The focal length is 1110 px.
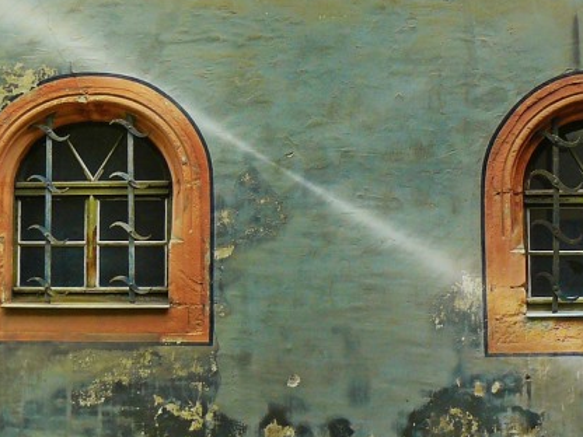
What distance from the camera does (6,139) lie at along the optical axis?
21.1 feet

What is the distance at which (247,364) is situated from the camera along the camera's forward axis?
6.40 m

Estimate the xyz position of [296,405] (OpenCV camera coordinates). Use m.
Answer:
(0.03, 1.06, 6.39)

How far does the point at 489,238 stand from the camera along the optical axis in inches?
252

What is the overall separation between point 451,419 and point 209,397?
4.53 feet

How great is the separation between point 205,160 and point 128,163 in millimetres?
465

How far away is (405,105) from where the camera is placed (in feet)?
21.1

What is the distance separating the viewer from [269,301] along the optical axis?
6.40 metres

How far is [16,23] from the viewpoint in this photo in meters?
6.49

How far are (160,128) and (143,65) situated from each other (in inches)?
15.3

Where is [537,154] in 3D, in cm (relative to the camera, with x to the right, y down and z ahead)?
(144, -38, 655)

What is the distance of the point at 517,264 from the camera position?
639 cm

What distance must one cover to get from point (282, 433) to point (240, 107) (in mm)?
1884

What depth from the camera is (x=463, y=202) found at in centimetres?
641

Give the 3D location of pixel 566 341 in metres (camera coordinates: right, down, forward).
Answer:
(1.57, 0.70, 6.40)

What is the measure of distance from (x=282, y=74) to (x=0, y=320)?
7.10 ft

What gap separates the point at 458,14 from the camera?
21.1ft

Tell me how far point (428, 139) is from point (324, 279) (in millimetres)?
1005
